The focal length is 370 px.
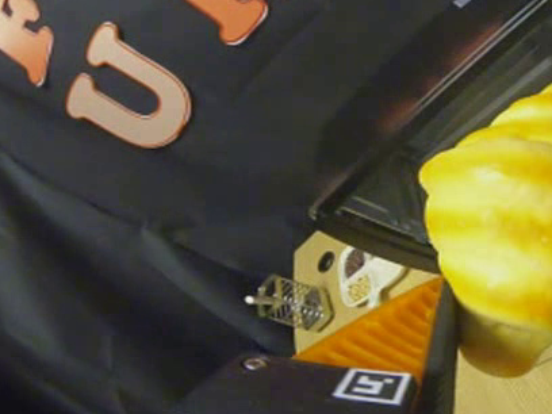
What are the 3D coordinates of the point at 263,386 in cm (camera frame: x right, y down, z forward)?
(-1.0, 4.5, 8.2)

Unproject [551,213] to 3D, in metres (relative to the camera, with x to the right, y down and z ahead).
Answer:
(0.086, 0.004, 0.089)

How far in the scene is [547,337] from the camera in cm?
9.2

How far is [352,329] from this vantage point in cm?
11.4

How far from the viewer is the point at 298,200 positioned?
1003mm

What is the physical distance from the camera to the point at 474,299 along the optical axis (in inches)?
4.19

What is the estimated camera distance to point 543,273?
0.289ft

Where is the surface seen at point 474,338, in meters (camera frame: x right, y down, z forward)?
(0.067, 0.053, 0.112)

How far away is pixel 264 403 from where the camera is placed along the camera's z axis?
7.6cm

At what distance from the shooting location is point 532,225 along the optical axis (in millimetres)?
92

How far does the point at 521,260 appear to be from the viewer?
93 mm

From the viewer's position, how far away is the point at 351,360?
9.8cm
